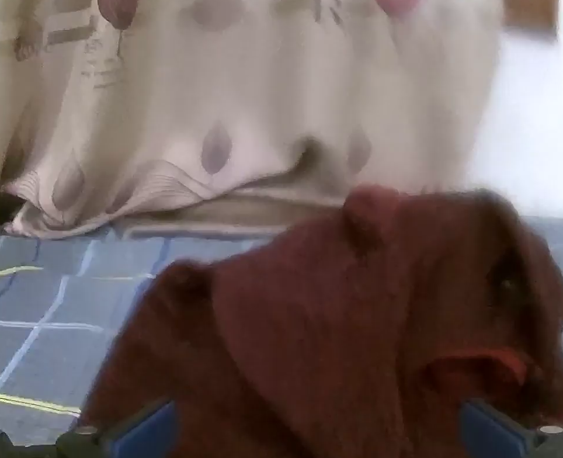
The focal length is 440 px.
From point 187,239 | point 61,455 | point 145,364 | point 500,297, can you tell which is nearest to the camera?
point 61,455

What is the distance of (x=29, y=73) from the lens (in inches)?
24.17

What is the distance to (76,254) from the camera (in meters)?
0.535

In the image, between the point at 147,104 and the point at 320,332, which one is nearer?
the point at 320,332

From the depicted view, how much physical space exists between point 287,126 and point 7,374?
1.528ft

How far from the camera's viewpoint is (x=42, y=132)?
2.163 feet

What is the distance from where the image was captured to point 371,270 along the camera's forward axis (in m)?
0.395

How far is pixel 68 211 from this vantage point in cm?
57.6

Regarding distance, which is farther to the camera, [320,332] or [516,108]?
[516,108]

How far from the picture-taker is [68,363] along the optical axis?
34.3 cm

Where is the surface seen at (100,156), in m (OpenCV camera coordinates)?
(-0.259, -0.109, 0.581)

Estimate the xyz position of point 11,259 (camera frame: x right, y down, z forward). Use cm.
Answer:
(-38.8, 2.8, 53.8)

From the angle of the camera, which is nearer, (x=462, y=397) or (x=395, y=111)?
(x=462, y=397)

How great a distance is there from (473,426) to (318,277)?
0.288 meters

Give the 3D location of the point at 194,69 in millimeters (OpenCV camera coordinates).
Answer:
(-135, -248, 634)

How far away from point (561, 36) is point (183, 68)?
0.595 meters

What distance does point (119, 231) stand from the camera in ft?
1.918

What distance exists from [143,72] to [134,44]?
5.8 centimetres

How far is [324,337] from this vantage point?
0.314 metres

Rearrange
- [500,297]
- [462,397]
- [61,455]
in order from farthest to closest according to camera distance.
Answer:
1. [500,297]
2. [462,397]
3. [61,455]

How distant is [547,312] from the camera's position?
0.296m

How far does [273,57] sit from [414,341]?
448 mm

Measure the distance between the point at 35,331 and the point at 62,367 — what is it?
0.079 m
